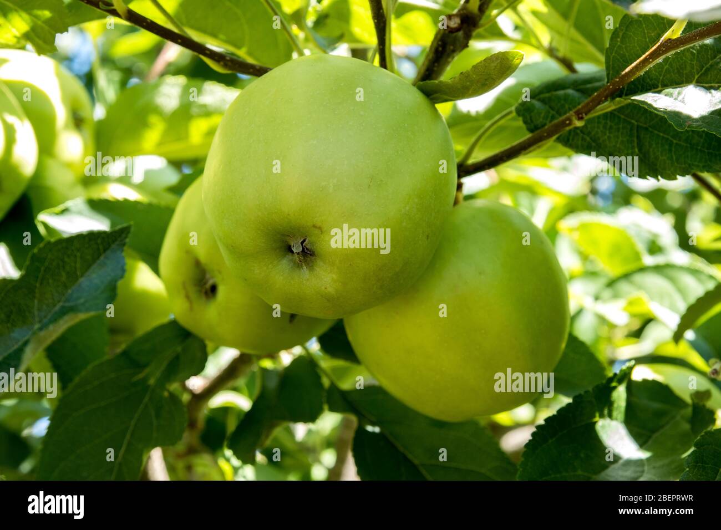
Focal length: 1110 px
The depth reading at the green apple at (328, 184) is 12.1 inches.
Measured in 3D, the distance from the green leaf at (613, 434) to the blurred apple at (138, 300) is 8.2 inches.
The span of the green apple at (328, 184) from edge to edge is 2.9 inches.
